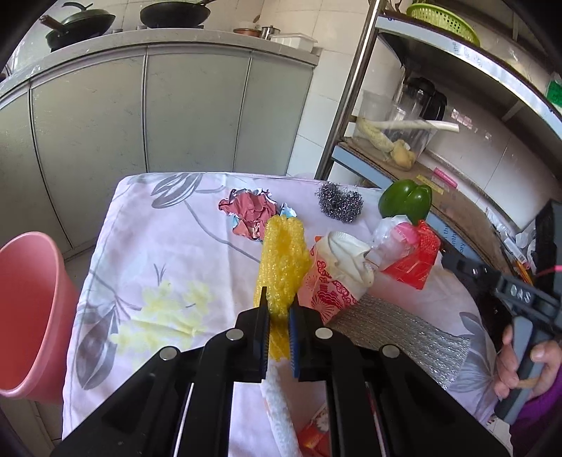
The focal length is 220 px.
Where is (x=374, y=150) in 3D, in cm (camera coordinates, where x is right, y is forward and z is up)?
(25.6, 50.7, 23.8)

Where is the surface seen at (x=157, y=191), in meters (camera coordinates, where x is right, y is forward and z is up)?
(-0.167, 0.260, 0.065)

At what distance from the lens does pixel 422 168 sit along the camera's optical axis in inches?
23.79

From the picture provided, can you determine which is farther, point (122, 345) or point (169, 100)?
point (169, 100)

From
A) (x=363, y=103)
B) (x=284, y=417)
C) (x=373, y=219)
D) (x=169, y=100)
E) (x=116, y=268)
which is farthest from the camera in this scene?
(x=169, y=100)

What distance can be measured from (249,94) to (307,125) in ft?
1.273

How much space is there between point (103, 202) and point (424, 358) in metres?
0.910

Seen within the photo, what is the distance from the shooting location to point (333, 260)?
0.145 meters

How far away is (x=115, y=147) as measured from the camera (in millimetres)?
506

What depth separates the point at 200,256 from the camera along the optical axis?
0.215 meters

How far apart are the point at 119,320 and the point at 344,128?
589 mm

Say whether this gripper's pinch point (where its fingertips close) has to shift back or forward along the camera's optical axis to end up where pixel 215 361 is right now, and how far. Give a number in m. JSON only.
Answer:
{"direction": "back", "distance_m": 0.071}

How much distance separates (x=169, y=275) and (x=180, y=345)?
7.1 centimetres

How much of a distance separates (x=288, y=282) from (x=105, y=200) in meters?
0.811

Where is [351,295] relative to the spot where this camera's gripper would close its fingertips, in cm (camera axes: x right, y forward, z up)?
(5.0, 1.1, -0.5)

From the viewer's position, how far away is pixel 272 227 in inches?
4.91

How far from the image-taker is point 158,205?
24.8cm

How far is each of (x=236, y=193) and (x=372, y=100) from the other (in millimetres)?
450

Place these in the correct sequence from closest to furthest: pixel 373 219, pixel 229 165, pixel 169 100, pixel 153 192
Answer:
1. pixel 153 192
2. pixel 373 219
3. pixel 169 100
4. pixel 229 165

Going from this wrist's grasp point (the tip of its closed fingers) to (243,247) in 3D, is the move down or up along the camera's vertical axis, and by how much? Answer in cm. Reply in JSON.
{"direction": "up", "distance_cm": 2.5}

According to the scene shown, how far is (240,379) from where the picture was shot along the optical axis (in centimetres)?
6.5

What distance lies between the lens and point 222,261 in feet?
0.714

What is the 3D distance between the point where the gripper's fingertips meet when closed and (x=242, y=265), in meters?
0.097

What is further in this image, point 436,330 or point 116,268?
point 116,268

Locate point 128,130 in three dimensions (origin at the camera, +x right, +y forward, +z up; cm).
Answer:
(-48.5, 50.6, 34.9)

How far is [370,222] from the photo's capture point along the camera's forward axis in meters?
0.327

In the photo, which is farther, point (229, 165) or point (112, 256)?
point (229, 165)
